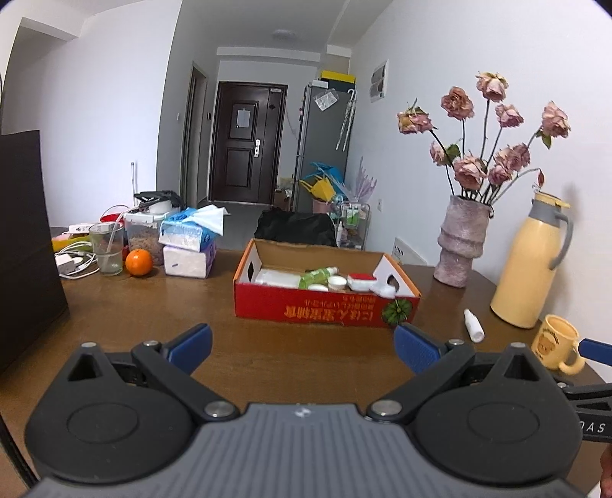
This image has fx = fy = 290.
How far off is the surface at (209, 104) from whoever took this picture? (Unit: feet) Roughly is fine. 13 feet
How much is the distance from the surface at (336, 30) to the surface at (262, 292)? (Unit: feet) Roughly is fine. 12 feet
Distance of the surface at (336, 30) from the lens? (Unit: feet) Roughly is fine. 9 feet
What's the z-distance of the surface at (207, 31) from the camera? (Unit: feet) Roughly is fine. 10 feet
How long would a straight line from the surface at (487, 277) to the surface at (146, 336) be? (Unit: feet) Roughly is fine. 3 feet
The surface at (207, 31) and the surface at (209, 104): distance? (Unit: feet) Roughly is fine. 4 feet
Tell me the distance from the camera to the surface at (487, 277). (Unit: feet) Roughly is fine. 3 feet
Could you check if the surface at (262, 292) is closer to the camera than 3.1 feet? yes
